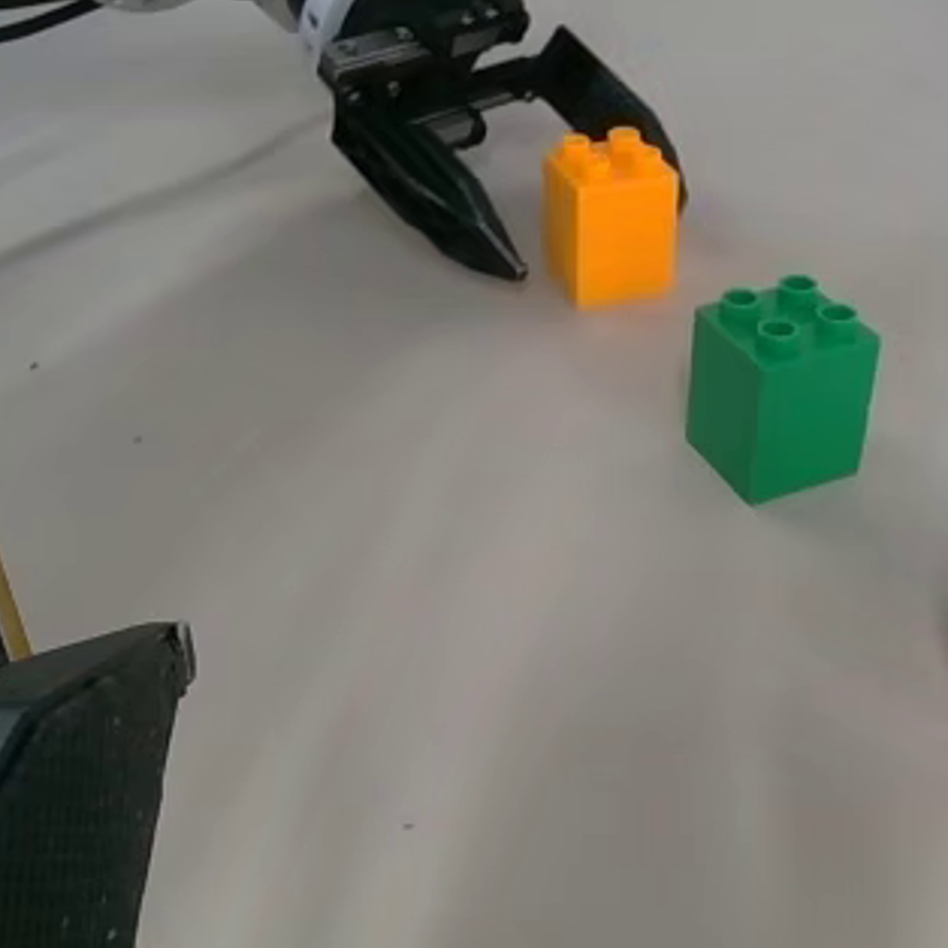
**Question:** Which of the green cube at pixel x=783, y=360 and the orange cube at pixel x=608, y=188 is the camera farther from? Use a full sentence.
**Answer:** Looking at the green cube at pixel x=783, y=360 and the orange cube at pixel x=608, y=188, the one further back is the orange cube.

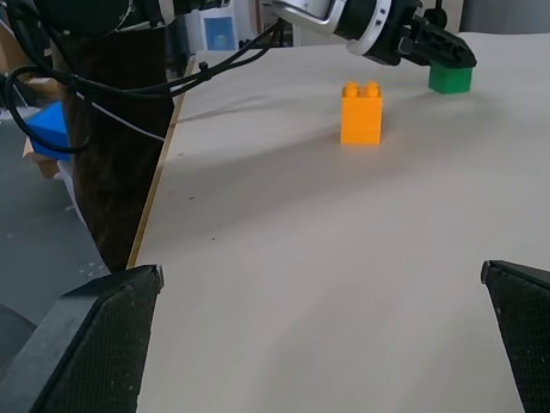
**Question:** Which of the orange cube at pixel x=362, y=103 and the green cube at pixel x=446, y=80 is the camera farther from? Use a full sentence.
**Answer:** Looking at the orange cube at pixel x=362, y=103 and the green cube at pixel x=446, y=80, the one further back is the green cube.

